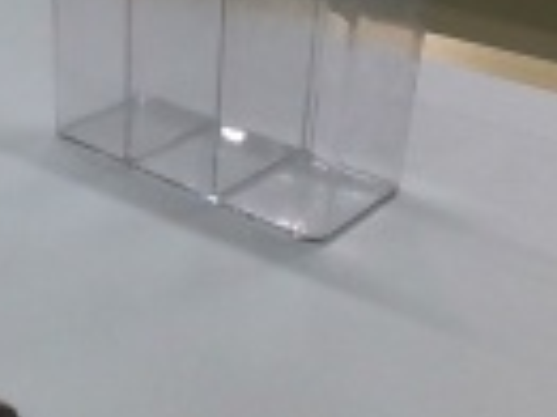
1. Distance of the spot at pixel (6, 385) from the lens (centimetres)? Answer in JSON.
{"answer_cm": 23.3}
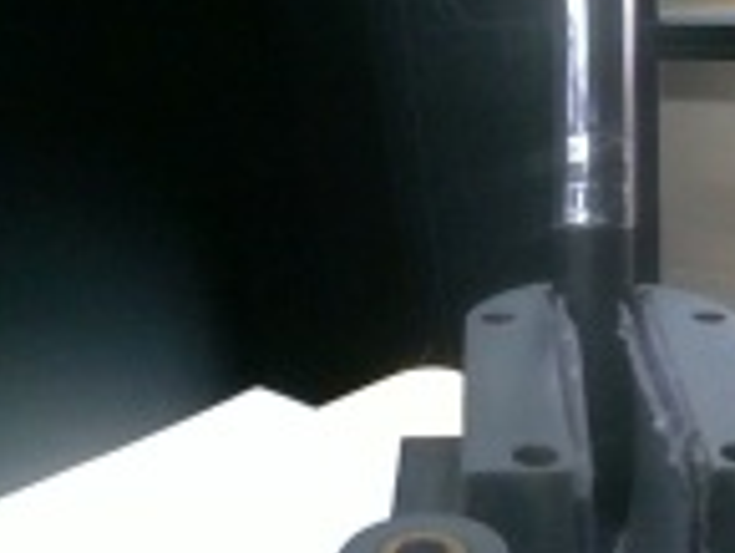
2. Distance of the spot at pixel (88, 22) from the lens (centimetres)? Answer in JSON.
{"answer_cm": 128.4}
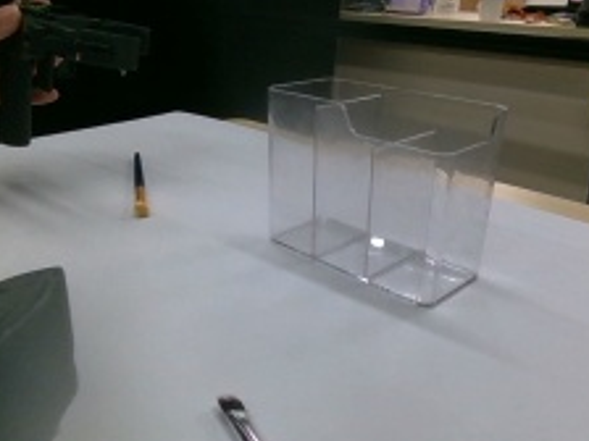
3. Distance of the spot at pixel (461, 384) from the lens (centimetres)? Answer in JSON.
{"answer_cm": 24.5}
